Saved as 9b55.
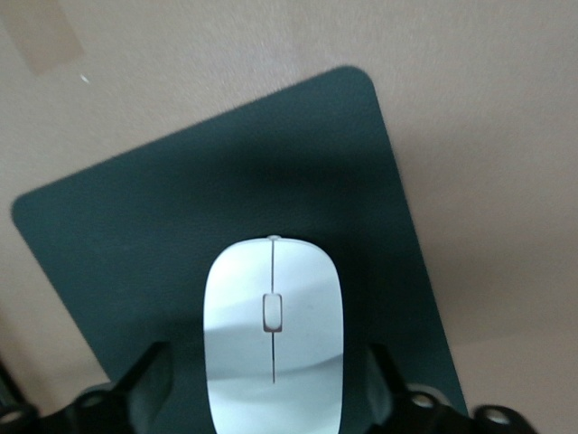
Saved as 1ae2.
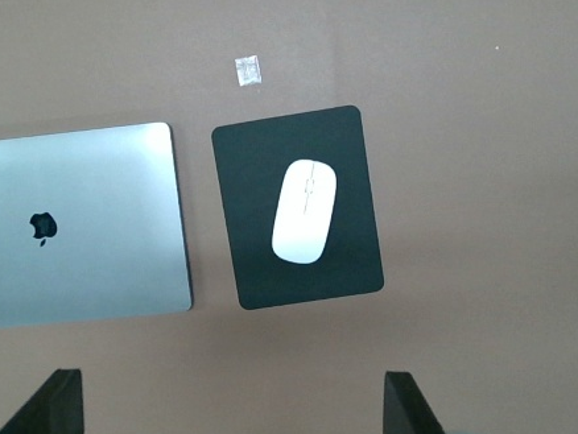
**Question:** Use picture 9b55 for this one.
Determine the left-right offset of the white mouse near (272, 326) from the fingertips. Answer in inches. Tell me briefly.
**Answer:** Close to 0.1 in to the right.

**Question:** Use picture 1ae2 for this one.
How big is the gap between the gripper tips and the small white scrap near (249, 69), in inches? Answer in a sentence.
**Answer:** The fingertips are 17.2 in from the small white scrap near (249, 69).

